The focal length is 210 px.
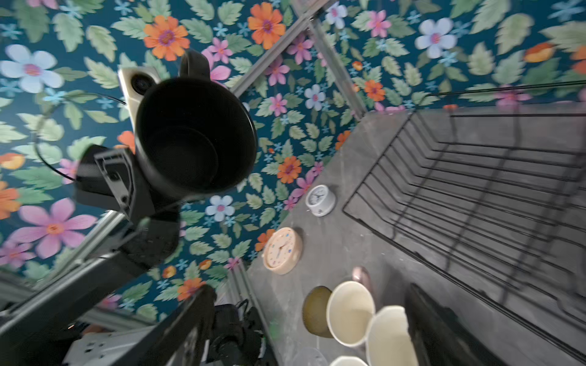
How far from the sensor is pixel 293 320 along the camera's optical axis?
0.475 metres

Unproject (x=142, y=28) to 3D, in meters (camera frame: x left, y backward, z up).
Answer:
(0.415, -0.516, 0.349)

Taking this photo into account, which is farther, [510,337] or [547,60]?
[547,60]

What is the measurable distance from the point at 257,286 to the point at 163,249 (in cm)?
39.0

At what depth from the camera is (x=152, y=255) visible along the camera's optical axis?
291mm

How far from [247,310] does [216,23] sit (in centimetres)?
76.8

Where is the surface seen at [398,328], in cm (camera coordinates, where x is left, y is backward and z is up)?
(-12.6, -28.2, -19.6)

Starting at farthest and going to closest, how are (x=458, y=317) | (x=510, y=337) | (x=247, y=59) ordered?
(x=247, y=59), (x=458, y=317), (x=510, y=337)

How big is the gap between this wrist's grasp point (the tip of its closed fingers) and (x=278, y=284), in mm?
534

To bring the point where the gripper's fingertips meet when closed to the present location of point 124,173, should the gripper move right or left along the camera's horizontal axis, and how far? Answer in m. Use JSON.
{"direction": "left", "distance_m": 0.165}

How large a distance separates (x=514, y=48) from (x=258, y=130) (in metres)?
0.660

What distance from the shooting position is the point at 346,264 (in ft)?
1.574

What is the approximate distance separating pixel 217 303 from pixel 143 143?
0.718 metres

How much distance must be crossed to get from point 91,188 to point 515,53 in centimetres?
74.6

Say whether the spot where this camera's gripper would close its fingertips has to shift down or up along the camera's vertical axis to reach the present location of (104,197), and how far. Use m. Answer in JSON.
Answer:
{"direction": "up", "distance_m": 0.026}

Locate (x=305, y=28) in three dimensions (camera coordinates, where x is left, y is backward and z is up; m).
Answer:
(0.003, -0.690, 0.468)

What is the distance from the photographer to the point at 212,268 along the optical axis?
72.2cm

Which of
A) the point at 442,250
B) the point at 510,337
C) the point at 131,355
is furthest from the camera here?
the point at 442,250

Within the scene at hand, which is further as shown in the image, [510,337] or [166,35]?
[166,35]

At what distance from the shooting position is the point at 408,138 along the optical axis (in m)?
0.603

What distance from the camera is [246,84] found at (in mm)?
628

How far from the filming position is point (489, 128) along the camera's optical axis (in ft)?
1.520

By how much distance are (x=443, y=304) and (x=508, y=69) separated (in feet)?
1.559

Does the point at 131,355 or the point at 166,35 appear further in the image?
the point at 166,35

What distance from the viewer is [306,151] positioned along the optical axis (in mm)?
820

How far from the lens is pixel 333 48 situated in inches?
29.11

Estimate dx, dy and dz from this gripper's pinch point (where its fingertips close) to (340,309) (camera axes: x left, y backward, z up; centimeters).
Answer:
(-5.7, -24.6, -15.7)
